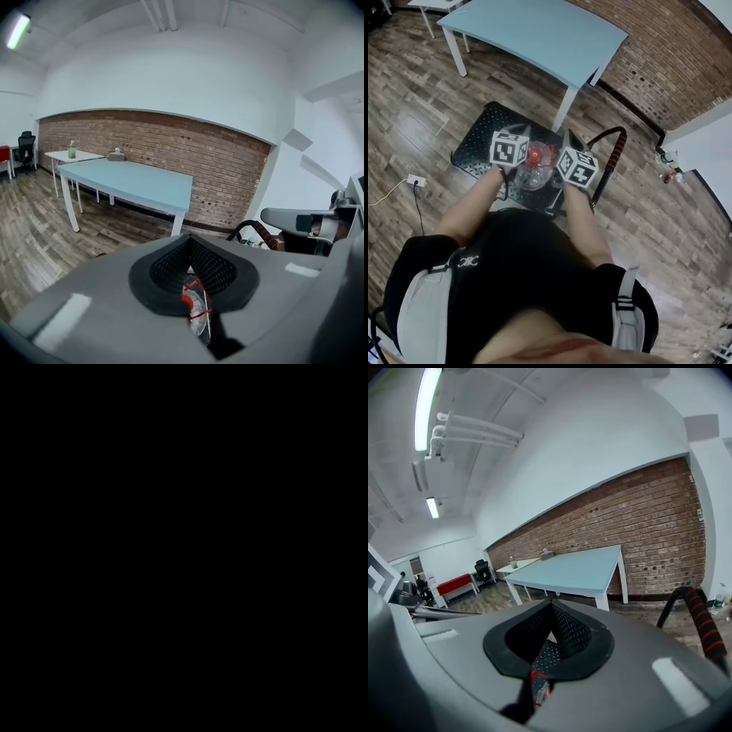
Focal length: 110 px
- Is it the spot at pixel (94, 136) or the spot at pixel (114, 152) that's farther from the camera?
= spot at pixel (94, 136)
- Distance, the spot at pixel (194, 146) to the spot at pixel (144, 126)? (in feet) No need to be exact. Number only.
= 2
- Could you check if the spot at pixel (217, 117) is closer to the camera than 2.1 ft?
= no
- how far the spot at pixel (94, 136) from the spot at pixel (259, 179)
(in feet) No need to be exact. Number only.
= 8
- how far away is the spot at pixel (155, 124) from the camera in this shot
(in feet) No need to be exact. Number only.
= 4
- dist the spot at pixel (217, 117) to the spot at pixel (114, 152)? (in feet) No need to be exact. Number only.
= 4
